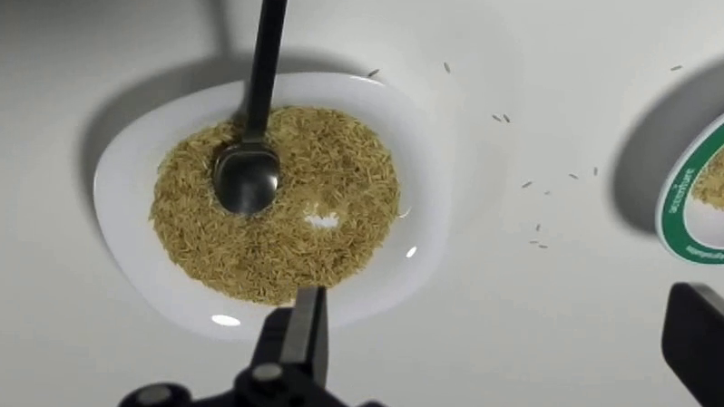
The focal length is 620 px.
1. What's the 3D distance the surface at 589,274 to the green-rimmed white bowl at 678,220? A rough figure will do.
11 cm
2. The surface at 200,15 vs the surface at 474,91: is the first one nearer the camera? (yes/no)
yes
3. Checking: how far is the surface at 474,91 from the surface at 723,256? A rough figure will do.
25 cm
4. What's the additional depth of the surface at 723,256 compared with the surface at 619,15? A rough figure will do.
10 cm
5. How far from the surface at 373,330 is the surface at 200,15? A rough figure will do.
30 cm
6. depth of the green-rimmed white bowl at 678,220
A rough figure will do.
44 cm
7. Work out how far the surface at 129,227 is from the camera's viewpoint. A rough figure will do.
39 cm
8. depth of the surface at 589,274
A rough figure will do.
53 cm
